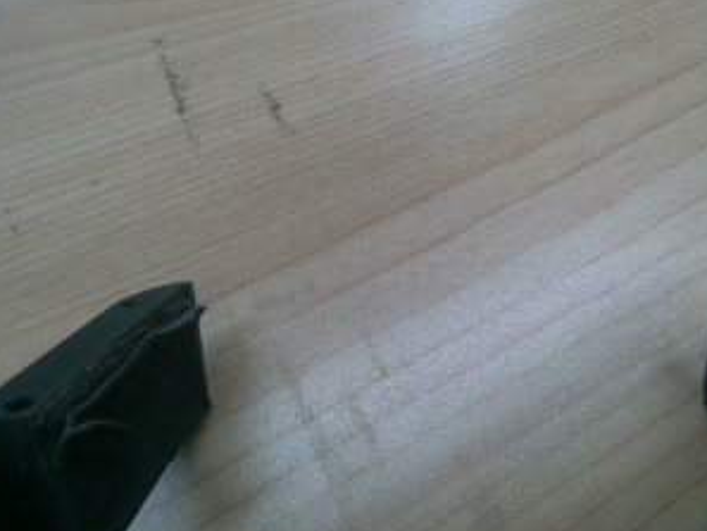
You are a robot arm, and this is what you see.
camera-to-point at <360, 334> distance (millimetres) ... 103
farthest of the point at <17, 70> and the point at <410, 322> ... point at <17, 70>
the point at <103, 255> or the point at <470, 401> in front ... point at <470, 401>
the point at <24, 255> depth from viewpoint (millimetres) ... 118
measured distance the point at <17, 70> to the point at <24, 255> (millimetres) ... 59
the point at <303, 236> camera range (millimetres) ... 114
